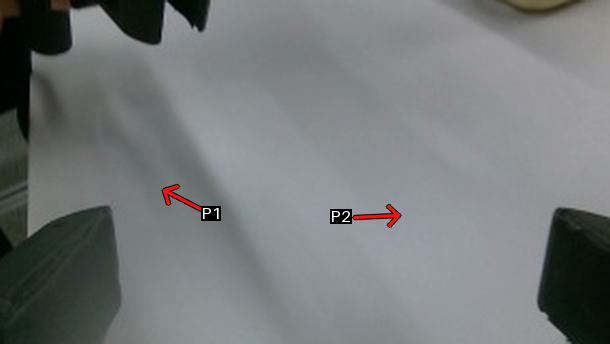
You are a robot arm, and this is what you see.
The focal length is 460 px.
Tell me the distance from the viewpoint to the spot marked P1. about 23.7 cm
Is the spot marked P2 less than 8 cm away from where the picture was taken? no
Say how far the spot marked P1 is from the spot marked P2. about 11.9 cm
